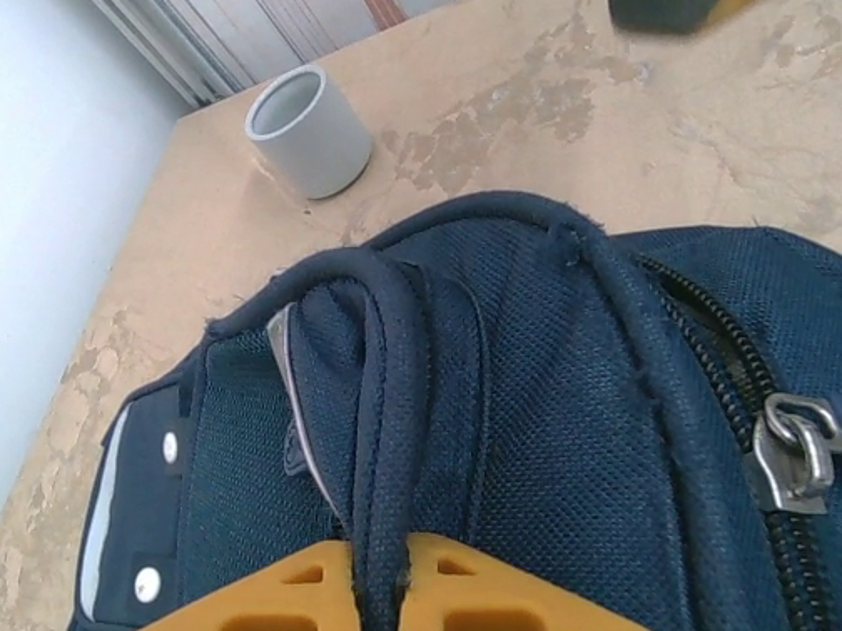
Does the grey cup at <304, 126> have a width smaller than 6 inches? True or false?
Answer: true
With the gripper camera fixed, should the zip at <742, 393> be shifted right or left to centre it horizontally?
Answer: left
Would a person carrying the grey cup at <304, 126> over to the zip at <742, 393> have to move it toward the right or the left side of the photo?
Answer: right
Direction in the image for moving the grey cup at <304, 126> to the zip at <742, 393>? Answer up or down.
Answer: down
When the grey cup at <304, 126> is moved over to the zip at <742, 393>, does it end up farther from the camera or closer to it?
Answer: closer
